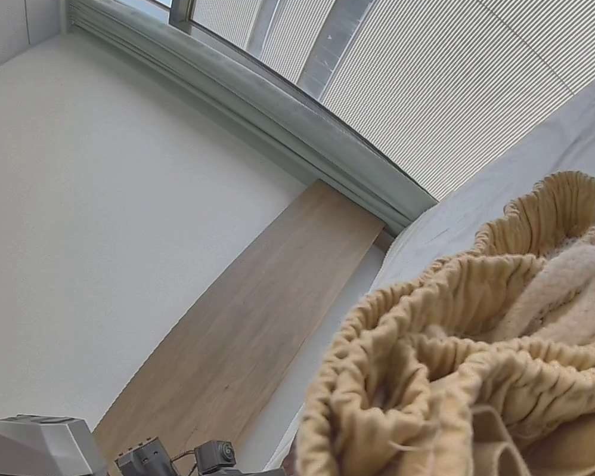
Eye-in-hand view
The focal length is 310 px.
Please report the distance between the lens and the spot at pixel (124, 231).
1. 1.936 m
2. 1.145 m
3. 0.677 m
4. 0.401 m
2.
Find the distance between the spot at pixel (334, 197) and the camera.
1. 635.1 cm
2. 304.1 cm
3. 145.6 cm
3.
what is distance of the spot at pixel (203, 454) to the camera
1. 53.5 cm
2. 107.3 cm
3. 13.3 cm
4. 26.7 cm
4.
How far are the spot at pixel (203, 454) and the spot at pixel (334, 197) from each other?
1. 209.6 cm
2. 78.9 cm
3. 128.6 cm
3.
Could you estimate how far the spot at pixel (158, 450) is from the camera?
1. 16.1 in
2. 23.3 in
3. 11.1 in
3.
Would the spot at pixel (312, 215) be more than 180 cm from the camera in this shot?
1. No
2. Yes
1.
